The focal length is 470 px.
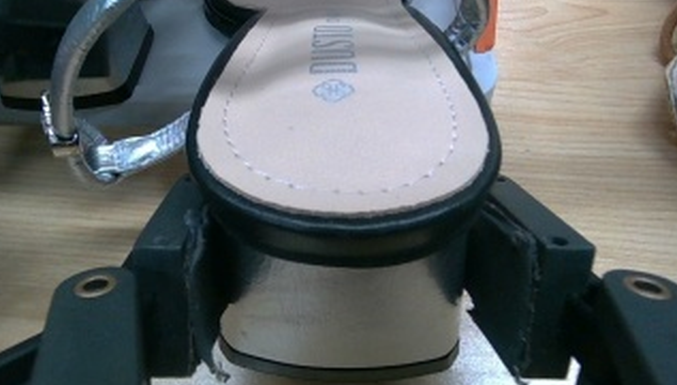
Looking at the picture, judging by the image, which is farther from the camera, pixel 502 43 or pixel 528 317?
pixel 502 43

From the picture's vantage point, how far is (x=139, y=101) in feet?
0.552

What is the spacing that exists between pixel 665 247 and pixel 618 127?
49mm

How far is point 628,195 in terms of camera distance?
0.154 meters

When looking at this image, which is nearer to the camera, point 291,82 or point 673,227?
point 291,82

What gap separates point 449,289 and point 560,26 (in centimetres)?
17.6

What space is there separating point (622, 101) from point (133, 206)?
18.2cm

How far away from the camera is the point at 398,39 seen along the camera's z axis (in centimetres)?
9.7

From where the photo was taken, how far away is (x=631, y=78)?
0.620 ft

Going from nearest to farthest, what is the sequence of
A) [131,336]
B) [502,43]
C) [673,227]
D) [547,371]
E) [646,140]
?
[131,336], [547,371], [673,227], [646,140], [502,43]

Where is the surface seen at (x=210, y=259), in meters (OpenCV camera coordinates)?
(-0.021, 0.011, 0.076)

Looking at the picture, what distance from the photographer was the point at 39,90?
153 mm

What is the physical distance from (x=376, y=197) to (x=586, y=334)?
3.7 cm

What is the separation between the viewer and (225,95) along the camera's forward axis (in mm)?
83

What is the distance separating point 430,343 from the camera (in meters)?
0.083

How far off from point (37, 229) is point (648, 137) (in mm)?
212

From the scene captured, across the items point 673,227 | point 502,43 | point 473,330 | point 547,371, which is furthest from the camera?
point 502,43

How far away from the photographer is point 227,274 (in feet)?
0.263

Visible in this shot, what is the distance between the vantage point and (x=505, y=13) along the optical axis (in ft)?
0.715

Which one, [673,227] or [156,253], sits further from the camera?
[673,227]

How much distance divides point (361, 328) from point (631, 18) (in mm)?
211

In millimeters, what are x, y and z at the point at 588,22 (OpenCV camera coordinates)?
(111, -76, 212)

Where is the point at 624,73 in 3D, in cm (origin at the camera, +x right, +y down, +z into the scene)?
(11.2, -4.7, 19.0)
